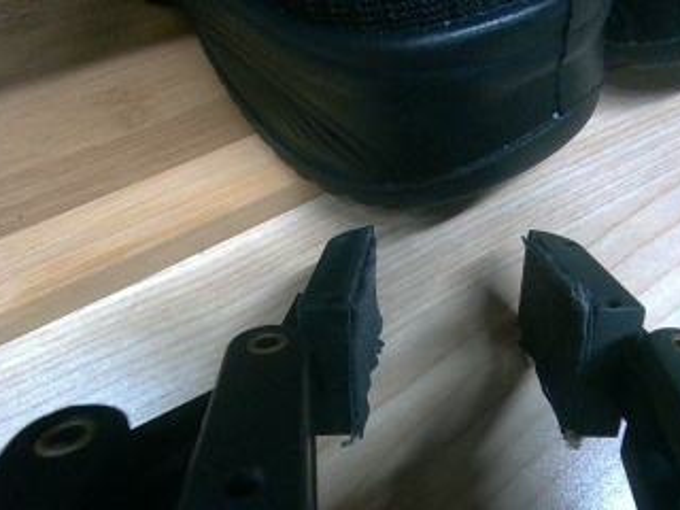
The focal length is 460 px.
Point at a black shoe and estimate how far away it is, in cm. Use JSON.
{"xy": [415, 94], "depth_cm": 8.1}
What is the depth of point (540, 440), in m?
0.097
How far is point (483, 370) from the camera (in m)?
0.104
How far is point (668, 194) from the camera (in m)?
0.129
